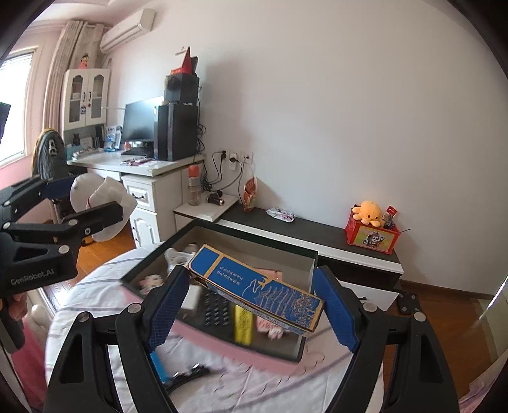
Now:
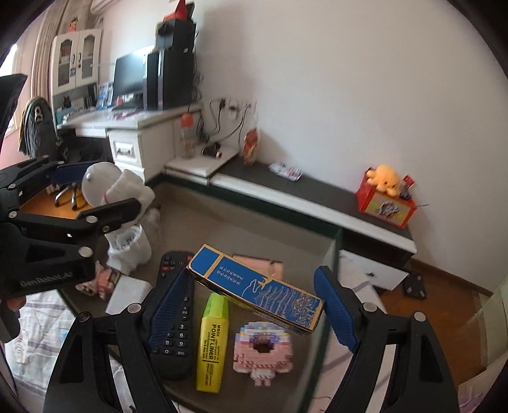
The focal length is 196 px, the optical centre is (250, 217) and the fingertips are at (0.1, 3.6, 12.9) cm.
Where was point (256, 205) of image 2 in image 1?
[256, 239]
